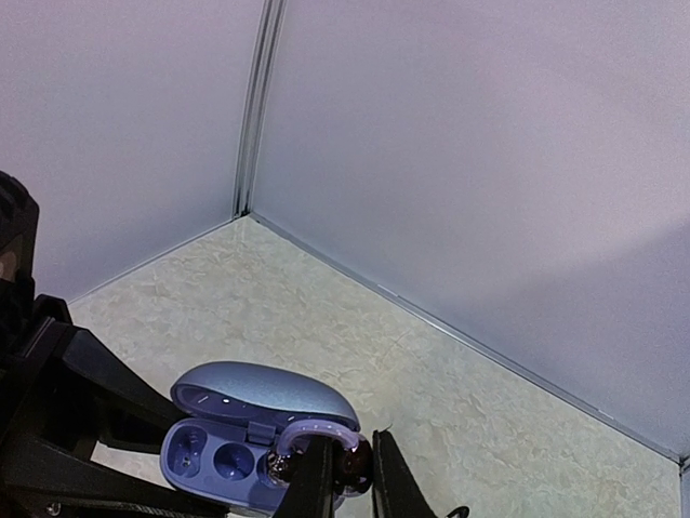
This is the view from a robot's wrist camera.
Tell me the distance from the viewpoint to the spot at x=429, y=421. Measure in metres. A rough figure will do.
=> 0.49 m, roughly.
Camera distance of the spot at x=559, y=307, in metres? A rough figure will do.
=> Close to 0.55 m.
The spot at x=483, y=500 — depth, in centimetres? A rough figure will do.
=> It's about 39 cm away.
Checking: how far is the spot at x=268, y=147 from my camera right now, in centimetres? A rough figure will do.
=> Roughly 74 cm from the viewpoint.
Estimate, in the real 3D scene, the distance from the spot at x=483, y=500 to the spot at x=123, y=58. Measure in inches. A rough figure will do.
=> The distance is about 31 in.
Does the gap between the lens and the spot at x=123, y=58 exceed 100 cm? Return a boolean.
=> false
